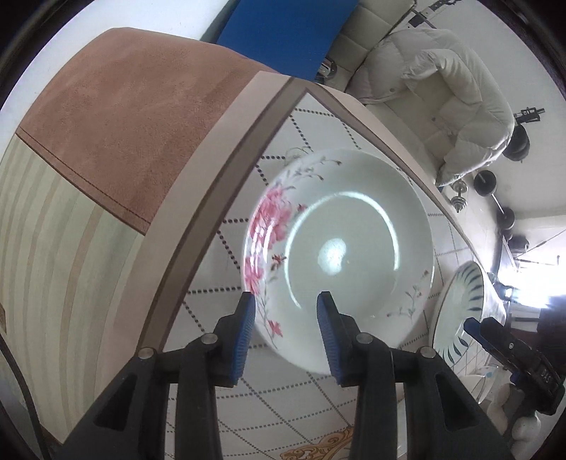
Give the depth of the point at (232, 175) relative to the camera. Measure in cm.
17.9
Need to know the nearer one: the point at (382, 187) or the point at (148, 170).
point at (148, 170)
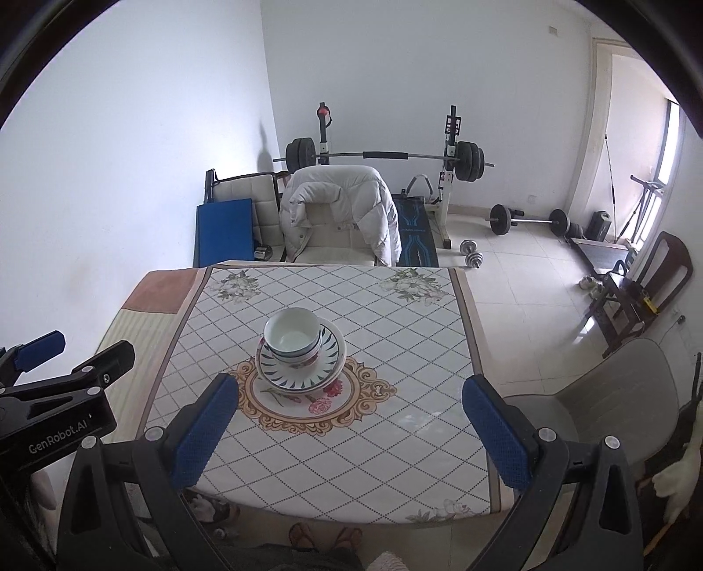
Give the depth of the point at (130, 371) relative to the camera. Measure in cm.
57.8
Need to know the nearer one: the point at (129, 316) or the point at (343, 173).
point at (129, 316)
